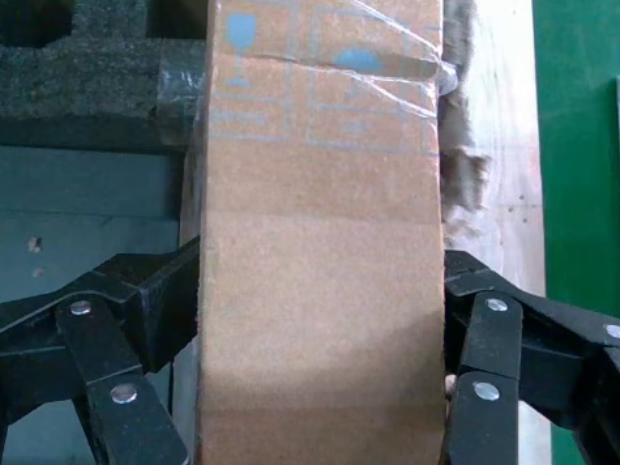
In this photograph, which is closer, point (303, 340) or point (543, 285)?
point (303, 340)

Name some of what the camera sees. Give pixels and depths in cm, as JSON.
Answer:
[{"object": "box", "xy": [317, 229], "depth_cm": 11.8}]

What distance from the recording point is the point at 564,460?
41.5 centimetres

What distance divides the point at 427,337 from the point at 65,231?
12.36 inches

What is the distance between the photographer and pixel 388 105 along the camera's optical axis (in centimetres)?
12.2

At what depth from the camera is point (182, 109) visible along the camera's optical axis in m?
0.30

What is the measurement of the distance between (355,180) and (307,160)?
0.43 inches

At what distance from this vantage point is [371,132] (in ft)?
0.40

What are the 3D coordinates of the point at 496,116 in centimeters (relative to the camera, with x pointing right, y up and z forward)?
(13.2, 8.3, 41.4)

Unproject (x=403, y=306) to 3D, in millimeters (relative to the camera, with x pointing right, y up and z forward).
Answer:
(19, -15, 120)

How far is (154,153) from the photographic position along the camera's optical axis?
0.37 meters

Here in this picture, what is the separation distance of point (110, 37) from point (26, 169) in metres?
0.11

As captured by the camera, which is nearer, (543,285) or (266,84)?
(266,84)

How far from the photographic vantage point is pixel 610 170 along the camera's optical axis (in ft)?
1.39

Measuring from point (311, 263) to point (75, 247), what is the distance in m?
0.30

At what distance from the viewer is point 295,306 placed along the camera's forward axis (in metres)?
0.12

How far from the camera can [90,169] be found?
363mm
